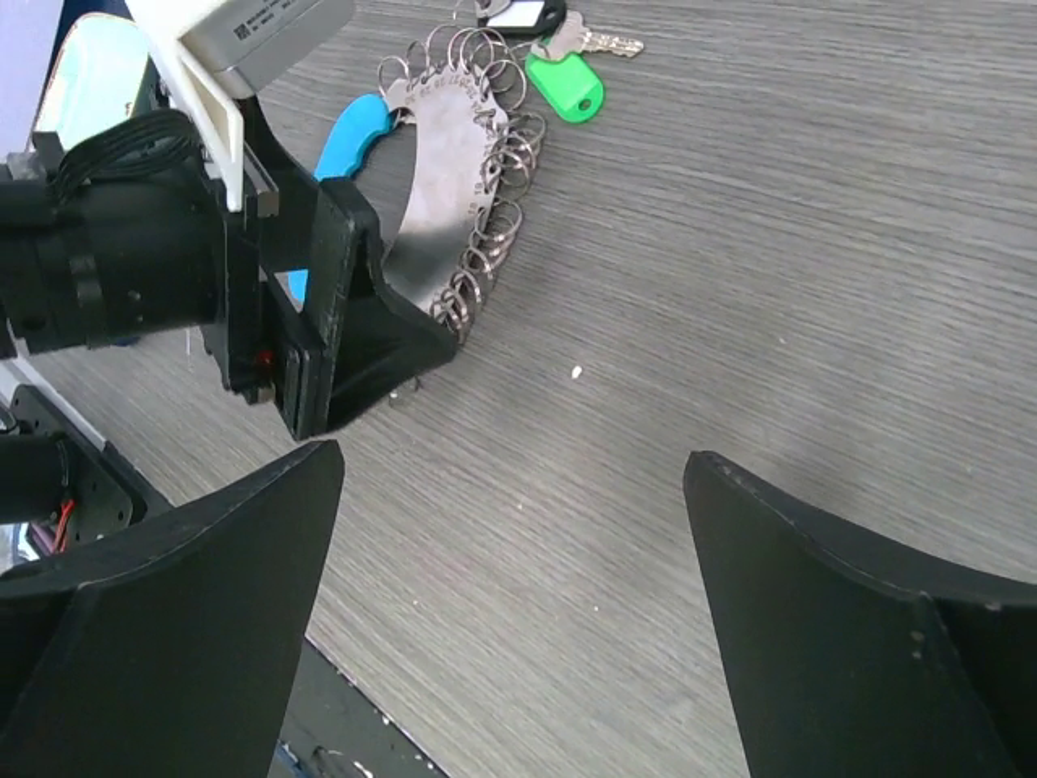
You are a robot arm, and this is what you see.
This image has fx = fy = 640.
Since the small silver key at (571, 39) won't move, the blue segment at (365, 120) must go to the right in the image to meet it.
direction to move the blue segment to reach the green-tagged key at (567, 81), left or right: right
